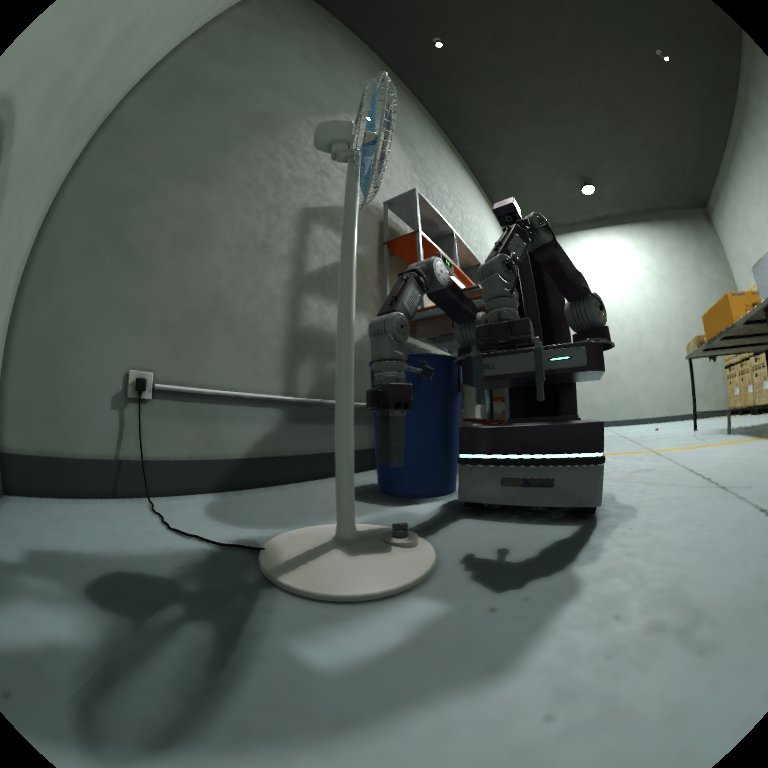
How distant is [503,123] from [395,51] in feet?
6.544

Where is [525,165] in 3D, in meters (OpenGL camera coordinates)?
(2.513, 3.880, -4.016)

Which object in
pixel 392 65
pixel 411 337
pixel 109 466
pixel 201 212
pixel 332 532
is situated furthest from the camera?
pixel 392 65

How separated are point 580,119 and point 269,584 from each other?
5875 mm

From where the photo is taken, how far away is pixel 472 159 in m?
4.091

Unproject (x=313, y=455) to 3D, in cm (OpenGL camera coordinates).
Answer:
(-30.6, -31.1, -127.3)

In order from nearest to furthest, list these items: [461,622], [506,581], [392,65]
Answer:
[461,622], [506,581], [392,65]

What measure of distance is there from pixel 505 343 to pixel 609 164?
6.172 meters

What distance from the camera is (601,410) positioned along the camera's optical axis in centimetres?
492.9

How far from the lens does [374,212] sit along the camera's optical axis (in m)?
1.815

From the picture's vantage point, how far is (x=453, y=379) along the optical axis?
102.4 centimetres

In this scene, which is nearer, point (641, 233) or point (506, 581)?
point (506, 581)

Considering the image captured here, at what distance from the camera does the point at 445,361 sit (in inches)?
39.57

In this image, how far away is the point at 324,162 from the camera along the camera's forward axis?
144.7 centimetres

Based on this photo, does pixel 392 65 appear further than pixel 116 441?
Yes

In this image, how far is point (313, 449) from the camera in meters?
1.287

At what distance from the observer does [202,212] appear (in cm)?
89.3

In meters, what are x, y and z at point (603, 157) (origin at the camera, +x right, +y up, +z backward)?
(3.860, 3.983, -3.282)

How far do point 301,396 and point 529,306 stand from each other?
0.964 meters

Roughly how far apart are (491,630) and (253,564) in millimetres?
395

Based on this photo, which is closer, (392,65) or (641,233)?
(392,65)

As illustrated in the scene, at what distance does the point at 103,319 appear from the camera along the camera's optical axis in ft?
2.055

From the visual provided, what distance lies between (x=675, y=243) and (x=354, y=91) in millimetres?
6888
